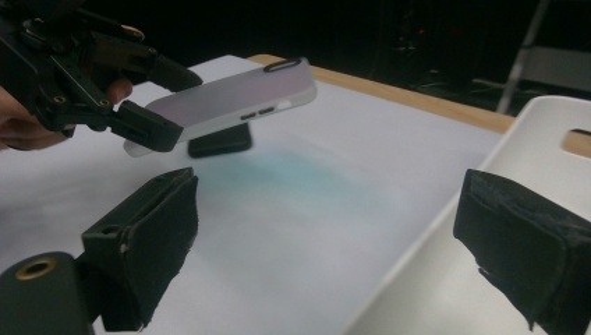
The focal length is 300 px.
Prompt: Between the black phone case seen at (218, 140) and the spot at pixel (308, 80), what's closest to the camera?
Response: the spot at pixel (308, 80)

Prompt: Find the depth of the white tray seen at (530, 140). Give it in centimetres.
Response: Roughly 24.1 centimetres from the viewpoint.

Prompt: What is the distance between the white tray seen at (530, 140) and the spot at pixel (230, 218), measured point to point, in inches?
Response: Just about 10.2 inches.

